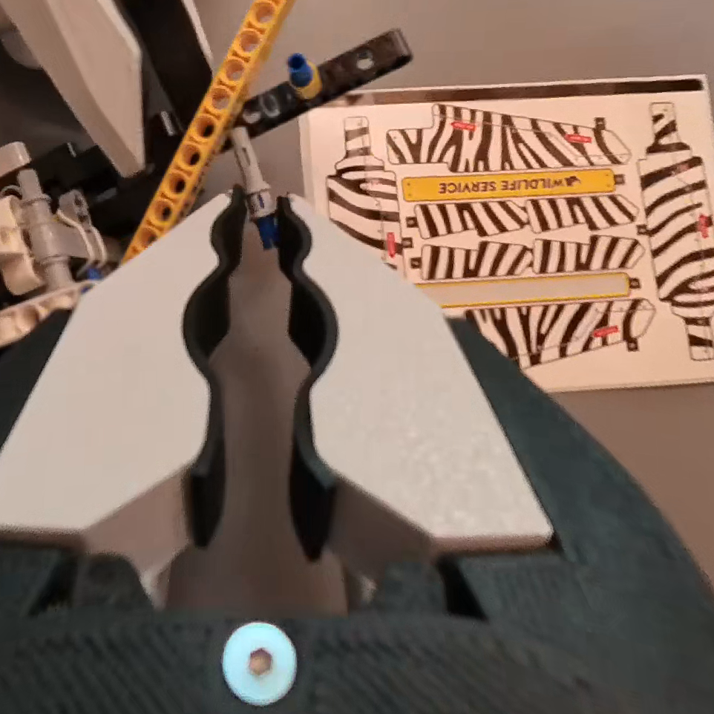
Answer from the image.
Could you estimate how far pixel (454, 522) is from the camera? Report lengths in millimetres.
72 millimetres
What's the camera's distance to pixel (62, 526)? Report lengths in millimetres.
64 millimetres
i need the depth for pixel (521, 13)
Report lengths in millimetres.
206 millimetres
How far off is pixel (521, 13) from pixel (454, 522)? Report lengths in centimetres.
20.0 centimetres
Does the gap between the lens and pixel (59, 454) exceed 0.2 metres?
no
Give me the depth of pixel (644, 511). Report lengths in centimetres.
7.6 centimetres
